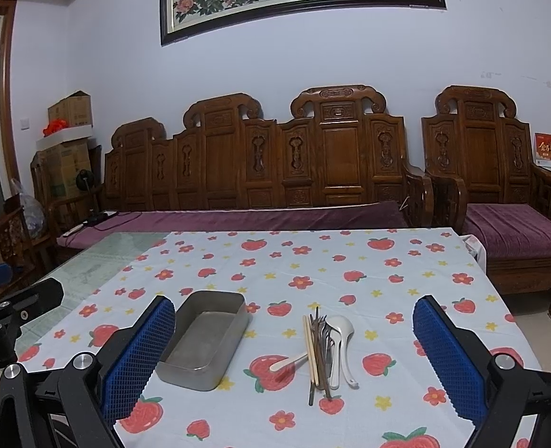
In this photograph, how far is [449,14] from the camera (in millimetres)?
1115

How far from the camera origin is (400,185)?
1.423 m

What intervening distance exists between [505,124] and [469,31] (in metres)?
0.579

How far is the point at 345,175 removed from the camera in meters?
1.510

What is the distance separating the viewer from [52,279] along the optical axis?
0.143 m

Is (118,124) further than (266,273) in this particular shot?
Yes

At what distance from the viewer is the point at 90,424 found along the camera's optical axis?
0.047 metres

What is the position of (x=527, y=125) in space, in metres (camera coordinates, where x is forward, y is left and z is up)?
(1.132, -1.420, 0.559)

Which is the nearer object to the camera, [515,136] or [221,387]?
[221,387]

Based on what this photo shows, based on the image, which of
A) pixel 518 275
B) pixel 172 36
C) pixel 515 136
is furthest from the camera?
pixel 172 36

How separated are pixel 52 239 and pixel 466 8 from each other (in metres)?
2.976

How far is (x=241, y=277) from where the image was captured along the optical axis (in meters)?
0.727

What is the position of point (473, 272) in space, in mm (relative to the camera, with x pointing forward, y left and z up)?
(582, -475, -120)

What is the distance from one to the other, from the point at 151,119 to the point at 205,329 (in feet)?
5.689

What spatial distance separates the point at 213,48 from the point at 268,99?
511mm

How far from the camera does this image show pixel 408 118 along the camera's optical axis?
1.400 m

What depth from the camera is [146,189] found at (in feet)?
6.194

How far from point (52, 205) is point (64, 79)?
4.449ft

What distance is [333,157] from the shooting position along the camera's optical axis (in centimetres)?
151.9

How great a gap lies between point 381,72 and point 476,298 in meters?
1.321

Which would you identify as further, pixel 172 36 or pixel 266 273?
pixel 172 36

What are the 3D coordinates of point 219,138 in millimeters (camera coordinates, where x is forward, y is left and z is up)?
(1693, 344, 515)

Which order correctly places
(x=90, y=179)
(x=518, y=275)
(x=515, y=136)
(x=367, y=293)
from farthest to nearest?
(x=90, y=179) > (x=515, y=136) > (x=518, y=275) > (x=367, y=293)
